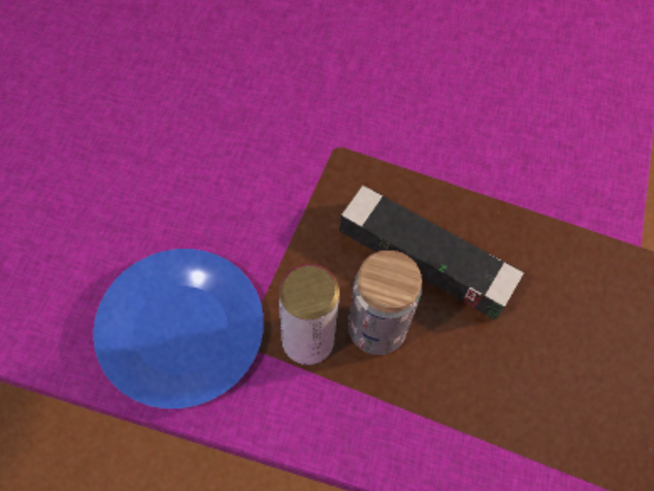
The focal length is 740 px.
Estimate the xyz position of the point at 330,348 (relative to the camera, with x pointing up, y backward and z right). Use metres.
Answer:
(-0.103, -0.736, 0.003)

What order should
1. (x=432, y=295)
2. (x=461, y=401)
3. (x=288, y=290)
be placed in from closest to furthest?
(x=288, y=290)
(x=461, y=401)
(x=432, y=295)

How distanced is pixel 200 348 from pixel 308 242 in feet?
0.54

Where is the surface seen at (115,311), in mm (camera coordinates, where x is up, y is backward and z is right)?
(-69, -753, -218)

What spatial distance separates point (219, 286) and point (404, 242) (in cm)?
19.9

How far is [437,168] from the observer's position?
0.86 metres

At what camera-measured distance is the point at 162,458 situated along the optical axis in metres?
1.36

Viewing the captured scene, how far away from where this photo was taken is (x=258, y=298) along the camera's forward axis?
2.493 feet

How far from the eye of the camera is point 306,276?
2.116ft

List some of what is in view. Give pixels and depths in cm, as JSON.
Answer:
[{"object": "jar", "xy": [384, 301], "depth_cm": 64.3}, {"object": "plate", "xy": [179, 328], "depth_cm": 75.6}, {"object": "box", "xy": [431, 251], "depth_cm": 76.8}, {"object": "can", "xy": [308, 313], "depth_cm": 63.0}]

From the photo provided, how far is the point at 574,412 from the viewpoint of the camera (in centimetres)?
73.5

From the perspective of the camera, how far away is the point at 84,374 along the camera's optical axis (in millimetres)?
736

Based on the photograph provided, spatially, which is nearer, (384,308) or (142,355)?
(384,308)

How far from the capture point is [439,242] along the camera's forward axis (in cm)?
77.3

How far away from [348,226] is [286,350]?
15.2 centimetres

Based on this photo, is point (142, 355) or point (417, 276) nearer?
point (417, 276)

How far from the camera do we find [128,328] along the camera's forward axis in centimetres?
75.2

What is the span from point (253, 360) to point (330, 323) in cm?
11.0
